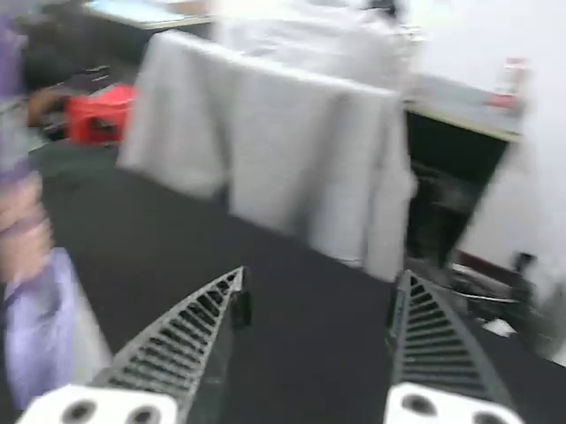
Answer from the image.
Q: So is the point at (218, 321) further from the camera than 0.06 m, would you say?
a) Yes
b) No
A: a) Yes
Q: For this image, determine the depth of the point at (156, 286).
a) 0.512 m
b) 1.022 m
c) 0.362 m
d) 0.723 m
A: a) 0.512 m
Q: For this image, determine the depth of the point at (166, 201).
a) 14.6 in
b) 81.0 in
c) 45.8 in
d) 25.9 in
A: d) 25.9 in
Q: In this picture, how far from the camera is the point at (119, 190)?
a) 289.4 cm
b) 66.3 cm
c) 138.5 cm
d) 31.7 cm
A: b) 66.3 cm
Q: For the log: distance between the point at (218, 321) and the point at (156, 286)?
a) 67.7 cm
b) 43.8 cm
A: b) 43.8 cm
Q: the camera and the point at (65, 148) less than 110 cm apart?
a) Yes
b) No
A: a) Yes
